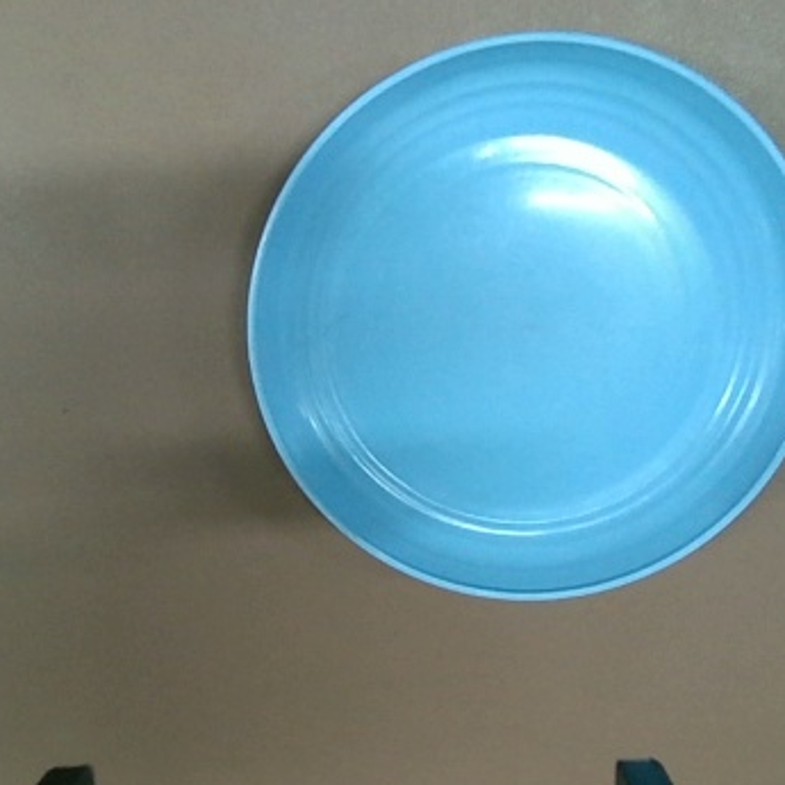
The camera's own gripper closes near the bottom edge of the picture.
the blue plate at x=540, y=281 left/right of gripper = Right.
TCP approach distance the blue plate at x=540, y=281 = 16.3 cm.
